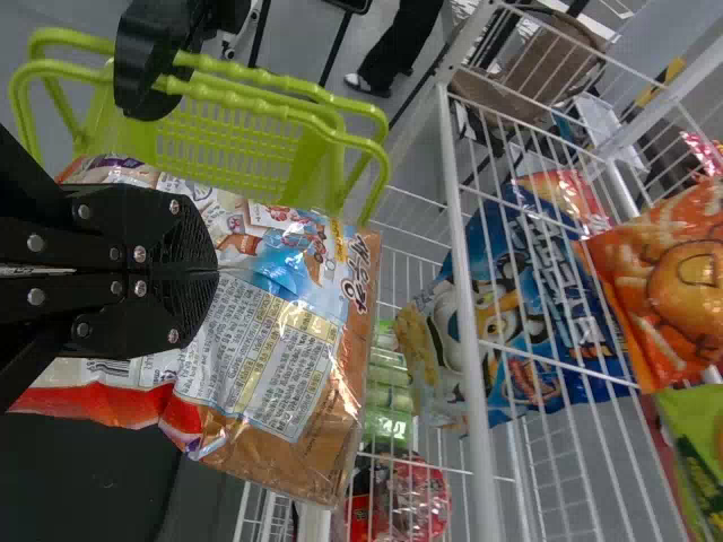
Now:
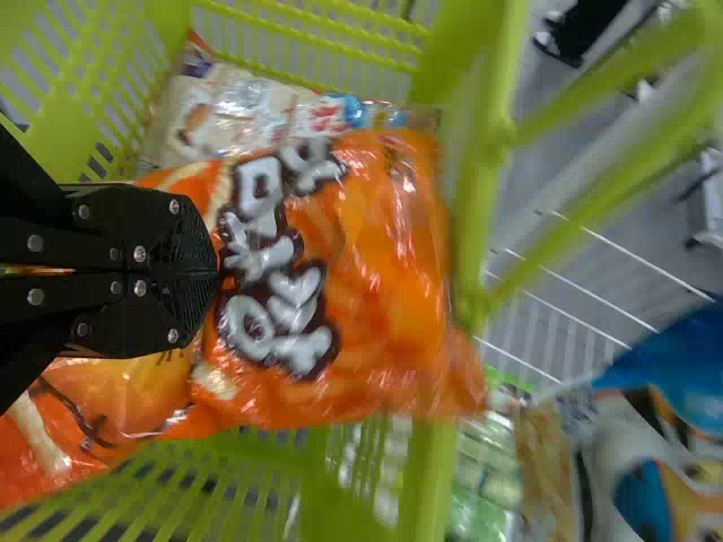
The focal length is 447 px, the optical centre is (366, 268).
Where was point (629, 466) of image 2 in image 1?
[453, 313]
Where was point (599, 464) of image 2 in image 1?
[438, 318]
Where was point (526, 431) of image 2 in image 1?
[401, 325]
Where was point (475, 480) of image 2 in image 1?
[384, 397]
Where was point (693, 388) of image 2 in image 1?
[474, 261]
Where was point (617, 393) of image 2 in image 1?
[443, 280]
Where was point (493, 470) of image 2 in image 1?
[395, 387]
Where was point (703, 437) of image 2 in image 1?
[482, 283]
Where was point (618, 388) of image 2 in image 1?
[443, 278]
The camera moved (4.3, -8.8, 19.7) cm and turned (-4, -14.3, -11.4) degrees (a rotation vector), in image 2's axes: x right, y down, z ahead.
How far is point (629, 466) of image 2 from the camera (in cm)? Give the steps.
Match in image 1: (453, 313)
Lens distortion: small
With the camera's turn undone = (453, 313) rotated by (4, 14.3, 11.4) degrees = (567, 313)
Parallax in y = 313 - 466 = -153 px
Pixels from centre = 313 - 268 = 45 px
Depth = (focal length * move down - pixels from centre * move ahead) / parallax = (447 * (-8.8) - 45 * 19.7) / (-153) = (-3933.6 - 886.5) / (-153) = -4820.1 / (-153) = 31.5 cm
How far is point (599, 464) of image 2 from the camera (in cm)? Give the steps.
Match in image 1: (438, 318)
Lens distortion: small
With the camera's turn undone = (438, 318) rotated by (4, 14.3, 11.4) degrees = (549, 315)
Parallax in y = 315 - 464 = -149 px
Pixels from centre = 315 - 268 = 47 px
Depth = (focal length * move down - pixels from centre * move ahead) / parallax = (447 * (-8.8) - 47 * 19.7) / (-149) = (-3933.6 - 925.9) / (-149) = -4859.5 / (-149) = 32.6 cm
